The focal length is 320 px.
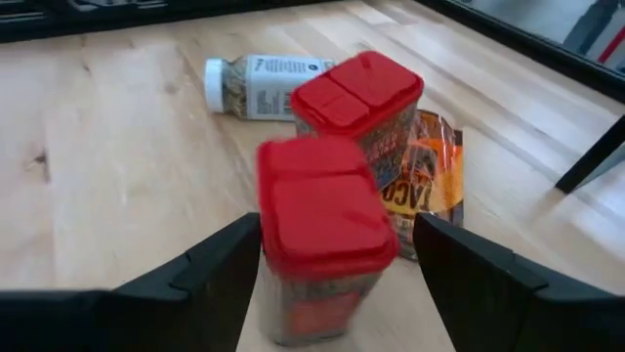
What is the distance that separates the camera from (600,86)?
14.51 inches

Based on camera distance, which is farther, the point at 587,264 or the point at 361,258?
the point at 587,264

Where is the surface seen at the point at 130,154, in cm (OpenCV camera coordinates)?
(-13.7, -1.4, 23.9)

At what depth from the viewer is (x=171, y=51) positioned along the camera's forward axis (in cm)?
35.3

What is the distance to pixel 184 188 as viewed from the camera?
221 millimetres

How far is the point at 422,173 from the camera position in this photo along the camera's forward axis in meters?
0.230

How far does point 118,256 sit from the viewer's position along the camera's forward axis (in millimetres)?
182

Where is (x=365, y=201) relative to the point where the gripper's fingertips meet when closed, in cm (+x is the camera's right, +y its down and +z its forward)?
(0.9, -0.8, 0.8)

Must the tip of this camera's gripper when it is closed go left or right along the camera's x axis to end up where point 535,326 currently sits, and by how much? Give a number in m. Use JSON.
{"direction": "right", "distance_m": 0.032}

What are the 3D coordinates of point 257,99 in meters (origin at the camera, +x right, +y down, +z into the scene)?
(-0.044, -0.060, 0.257)

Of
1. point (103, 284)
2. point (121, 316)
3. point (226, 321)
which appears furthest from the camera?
point (103, 284)

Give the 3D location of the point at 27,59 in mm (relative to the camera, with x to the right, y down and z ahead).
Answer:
(-286, -115, 318)

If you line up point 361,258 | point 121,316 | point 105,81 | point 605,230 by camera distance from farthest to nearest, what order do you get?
1. point 105,81
2. point 605,230
3. point 361,258
4. point 121,316

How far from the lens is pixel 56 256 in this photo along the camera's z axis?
0.179 m

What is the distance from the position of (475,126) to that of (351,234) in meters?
0.249

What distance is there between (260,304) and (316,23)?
1.265 feet

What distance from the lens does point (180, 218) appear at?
0.203 meters

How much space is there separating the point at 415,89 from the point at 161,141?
194mm

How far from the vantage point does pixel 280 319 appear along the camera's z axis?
135 millimetres

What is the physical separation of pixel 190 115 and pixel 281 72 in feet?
0.294

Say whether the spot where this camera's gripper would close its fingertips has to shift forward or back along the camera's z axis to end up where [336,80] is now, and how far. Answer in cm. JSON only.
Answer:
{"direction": "forward", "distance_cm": 6.4}

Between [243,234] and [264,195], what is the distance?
0.033 meters

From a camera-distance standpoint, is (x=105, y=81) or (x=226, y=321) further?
(x=105, y=81)

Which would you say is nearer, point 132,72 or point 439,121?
point 439,121

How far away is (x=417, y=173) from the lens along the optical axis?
0.230 meters

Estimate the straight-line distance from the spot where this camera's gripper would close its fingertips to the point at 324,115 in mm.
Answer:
67

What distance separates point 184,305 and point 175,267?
0.050 ft
